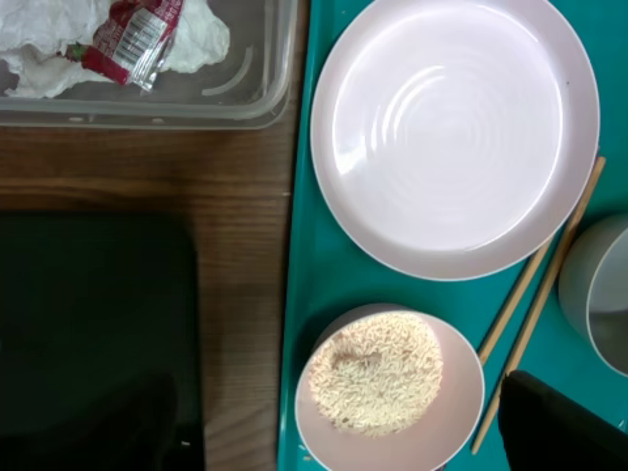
Starting from the middle of the photo, should the arm slide right or left to avoid the glossy pale bowl @ column 419, row 449?
left
Would a gripper entering from the left border of the photo reach the glossy pale bowl @ column 419, row 449 sooner than one entering from the right border?
no
